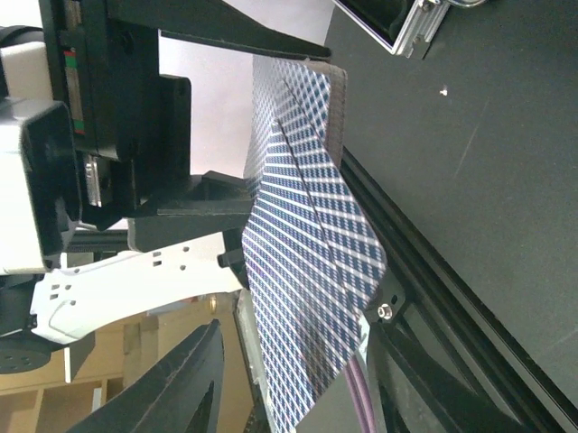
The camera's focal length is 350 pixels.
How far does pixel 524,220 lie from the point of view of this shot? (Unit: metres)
The depth is 0.232 m.
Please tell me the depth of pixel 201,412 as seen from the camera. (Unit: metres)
I'd say 0.079 m.
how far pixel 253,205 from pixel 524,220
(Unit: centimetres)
Looks like 18.6 cm.
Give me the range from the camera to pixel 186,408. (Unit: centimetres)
6.3 cm or so.
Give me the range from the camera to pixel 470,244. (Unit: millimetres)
It's roughly 271 mm from the lens.
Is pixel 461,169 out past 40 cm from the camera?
no
